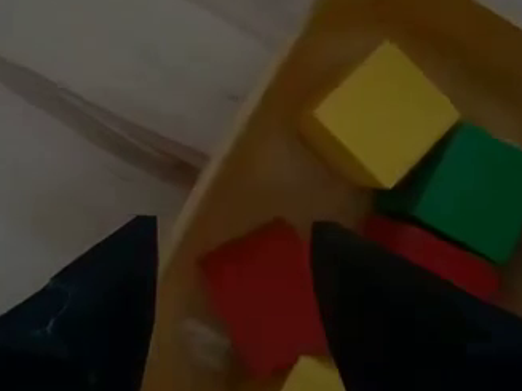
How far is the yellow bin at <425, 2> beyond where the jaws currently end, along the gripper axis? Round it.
5 cm
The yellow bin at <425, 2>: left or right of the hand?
Right
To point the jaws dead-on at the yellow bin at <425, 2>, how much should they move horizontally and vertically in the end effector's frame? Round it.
5 cm to the right, 4 cm up
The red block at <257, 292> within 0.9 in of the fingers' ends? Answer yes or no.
No
